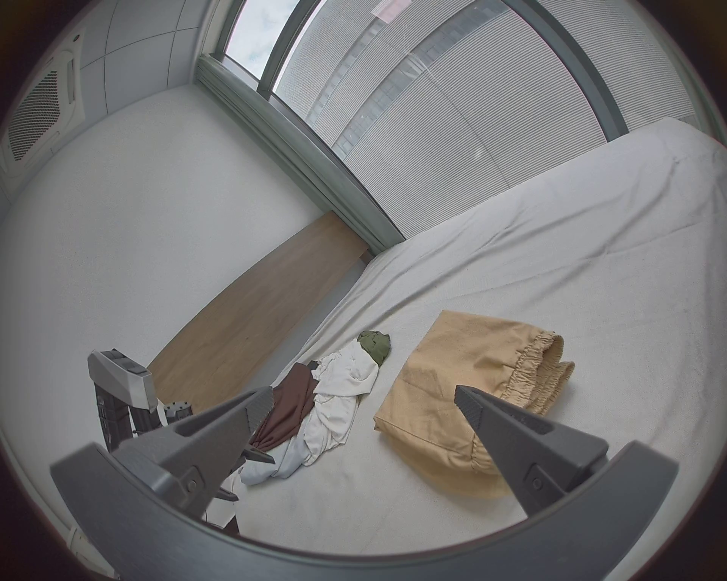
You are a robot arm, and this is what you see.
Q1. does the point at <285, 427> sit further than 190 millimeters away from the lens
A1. Yes.

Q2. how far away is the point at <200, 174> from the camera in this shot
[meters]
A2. Depth: 0.904 meters.

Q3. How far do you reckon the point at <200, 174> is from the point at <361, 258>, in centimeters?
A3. Approximately 124.3 centimeters.

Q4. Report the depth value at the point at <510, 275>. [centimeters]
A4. I'd say 34.8 centimeters.

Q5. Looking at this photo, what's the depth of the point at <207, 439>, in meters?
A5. Approximately 0.041 meters.

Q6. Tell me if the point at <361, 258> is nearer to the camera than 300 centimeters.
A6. Yes.

